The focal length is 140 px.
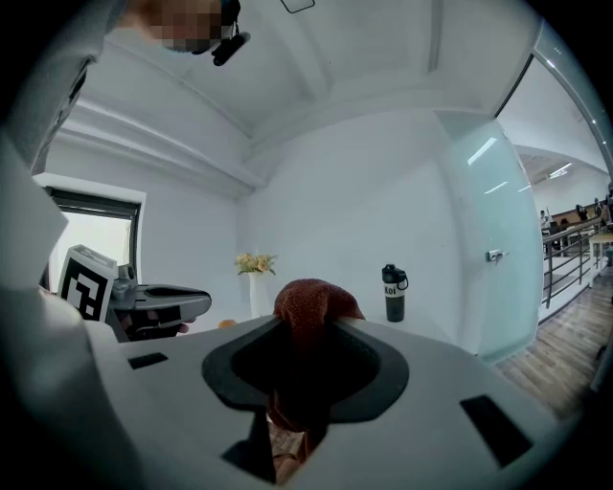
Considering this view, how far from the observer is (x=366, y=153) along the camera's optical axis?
3.529 feet

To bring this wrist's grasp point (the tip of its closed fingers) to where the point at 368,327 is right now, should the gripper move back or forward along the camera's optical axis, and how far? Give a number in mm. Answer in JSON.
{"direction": "back", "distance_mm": 29}

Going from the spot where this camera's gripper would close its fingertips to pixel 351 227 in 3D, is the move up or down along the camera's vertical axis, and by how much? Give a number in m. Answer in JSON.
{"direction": "up", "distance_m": 0.191}

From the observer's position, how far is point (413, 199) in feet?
3.01

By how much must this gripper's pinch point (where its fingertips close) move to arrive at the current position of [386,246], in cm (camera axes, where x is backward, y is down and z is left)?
(-89.3, -3.8, -61.7)

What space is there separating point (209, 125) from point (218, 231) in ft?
4.42

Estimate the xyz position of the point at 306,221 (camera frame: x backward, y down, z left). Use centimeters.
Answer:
(-128.8, -20.8, -1.6)

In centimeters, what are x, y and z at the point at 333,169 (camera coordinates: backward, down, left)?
(-119.7, -67.2, -25.6)

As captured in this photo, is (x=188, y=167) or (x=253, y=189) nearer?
(x=188, y=167)

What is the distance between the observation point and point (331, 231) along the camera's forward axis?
1.19 metres

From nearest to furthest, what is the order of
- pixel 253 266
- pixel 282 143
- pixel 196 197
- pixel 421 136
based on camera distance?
pixel 253 266, pixel 421 136, pixel 196 197, pixel 282 143

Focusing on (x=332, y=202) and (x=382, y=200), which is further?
(x=332, y=202)

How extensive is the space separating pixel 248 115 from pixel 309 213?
1.97 meters

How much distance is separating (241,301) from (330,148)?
1886 millimetres

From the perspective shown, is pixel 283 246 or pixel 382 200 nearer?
pixel 382 200

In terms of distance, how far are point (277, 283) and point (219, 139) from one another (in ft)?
6.19

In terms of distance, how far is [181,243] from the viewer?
1.06 metres

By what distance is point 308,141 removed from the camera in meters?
1.34

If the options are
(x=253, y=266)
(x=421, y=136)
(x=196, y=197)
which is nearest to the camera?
(x=253, y=266)

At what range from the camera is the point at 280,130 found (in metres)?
1.58

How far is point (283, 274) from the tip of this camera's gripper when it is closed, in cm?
129.3

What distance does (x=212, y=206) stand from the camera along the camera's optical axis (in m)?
1.40

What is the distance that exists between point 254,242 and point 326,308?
1558mm

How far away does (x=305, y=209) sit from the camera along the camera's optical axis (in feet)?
4.27

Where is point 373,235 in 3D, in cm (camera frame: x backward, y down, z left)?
(-104.4, -6.6, -52.0)

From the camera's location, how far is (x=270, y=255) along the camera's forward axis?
1.44 metres

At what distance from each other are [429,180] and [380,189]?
405 mm
